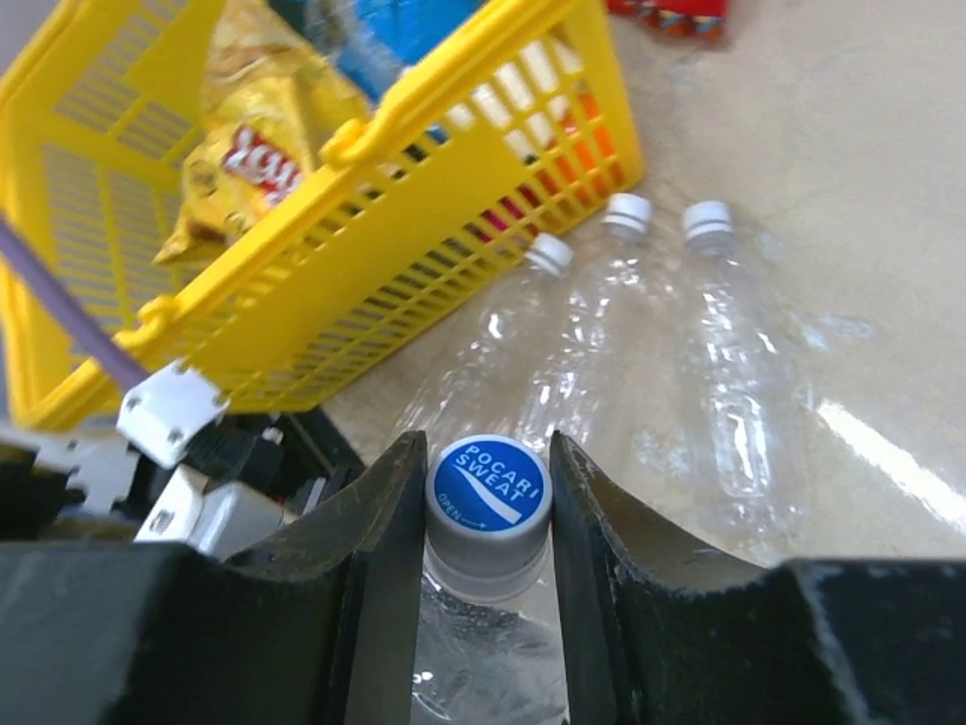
Applying a synthetic depth-of-field filter focused right near the lens, which would lose more detail, the white cap near (548, 252) or the bottle cap near (488, 484)?
Answer: the white cap
Cutting a taut straight cable from the camera to each object, which object, the white cap near (548, 252) or the bottle cap near (488, 484), gets the longer cable?
Answer: the white cap
